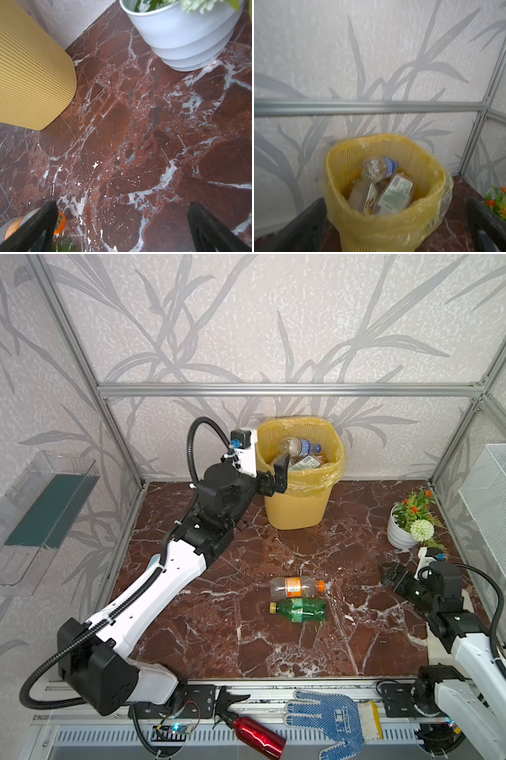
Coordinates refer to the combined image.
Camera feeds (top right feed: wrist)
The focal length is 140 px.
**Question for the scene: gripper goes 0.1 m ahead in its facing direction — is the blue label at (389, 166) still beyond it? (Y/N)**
Y

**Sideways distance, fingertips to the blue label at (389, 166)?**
0.6 in left

